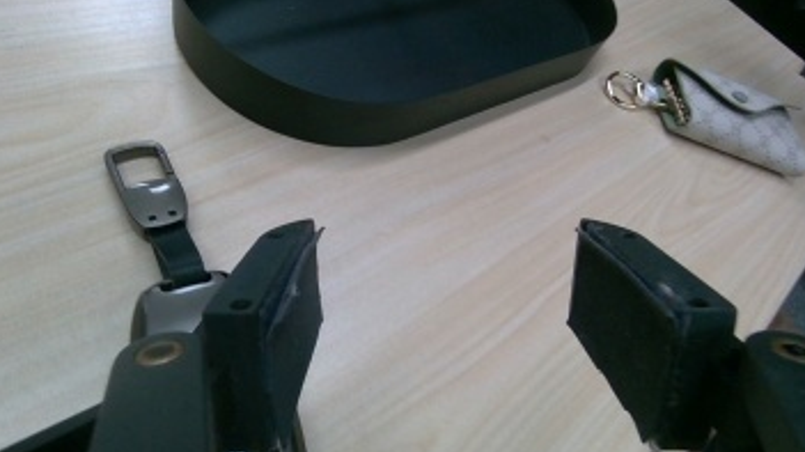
**From the camera, how far is the patterned grey fabric pouch located at <712, 108> in cm? A rough figure will do. Answer in a sentence.**
The camera depth at the patterned grey fabric pouch located at <712, 108> is 32 cm.

**Give me the longest visible dimension of the patterned grey fabric pouch located at <712, 108>. (Unit: cm) A rough figure will do. Answer in a sentence.**
The physical length of the patterned grey fabric pouch located at <712, 108> comes to roughly 14 cm.

